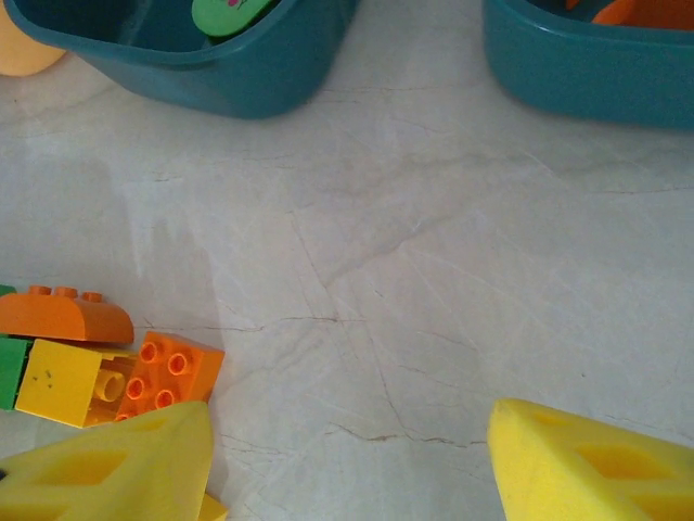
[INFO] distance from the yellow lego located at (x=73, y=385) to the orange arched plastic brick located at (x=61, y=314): 0.033 metres
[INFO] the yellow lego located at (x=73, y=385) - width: 0.045 metres
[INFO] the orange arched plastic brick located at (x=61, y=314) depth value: 0.192 metres
